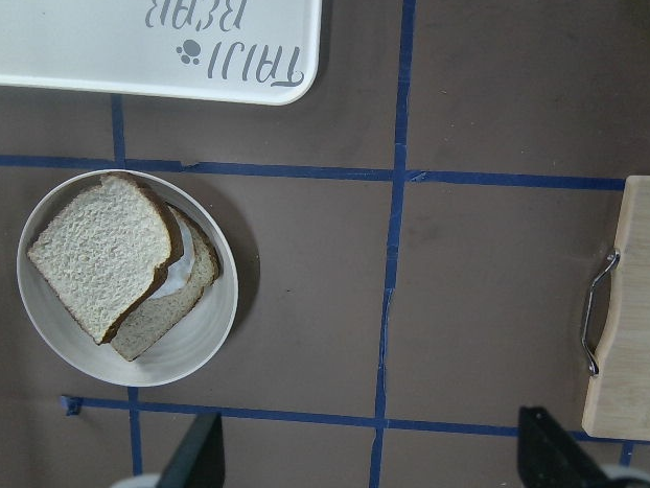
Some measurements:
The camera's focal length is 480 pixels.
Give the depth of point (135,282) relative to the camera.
Approximately 40.0cm

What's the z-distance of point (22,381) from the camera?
Approximately 49.6cm

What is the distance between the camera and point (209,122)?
Approximately 41.8cm

